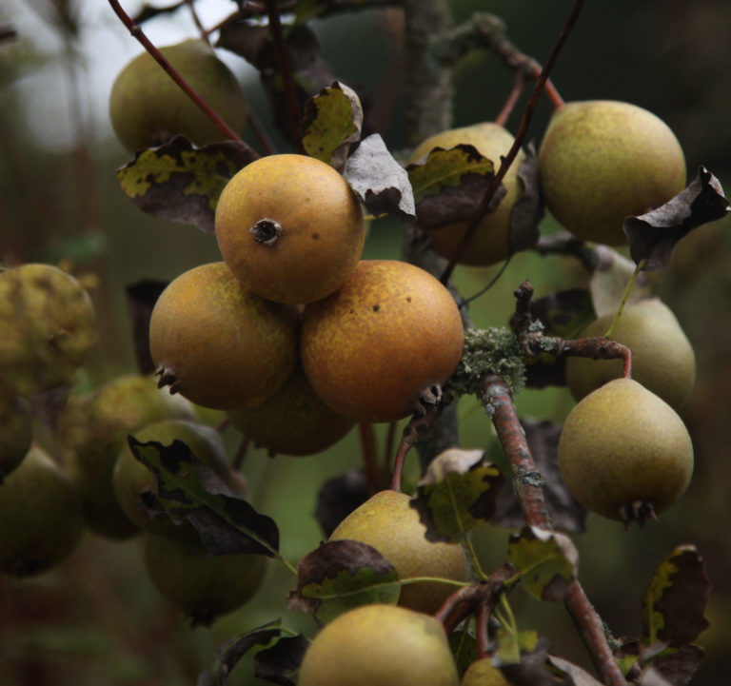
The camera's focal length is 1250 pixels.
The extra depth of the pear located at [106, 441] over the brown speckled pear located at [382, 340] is 89 mm.
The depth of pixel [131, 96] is 448 mm.
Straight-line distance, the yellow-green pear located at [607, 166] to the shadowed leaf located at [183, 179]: 144 mm.
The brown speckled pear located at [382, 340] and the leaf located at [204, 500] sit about 81 mm from each other.
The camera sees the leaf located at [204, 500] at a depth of 403 mm.
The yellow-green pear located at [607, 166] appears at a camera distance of 429 mm.
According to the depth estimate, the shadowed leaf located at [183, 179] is 421 mm from the camera.
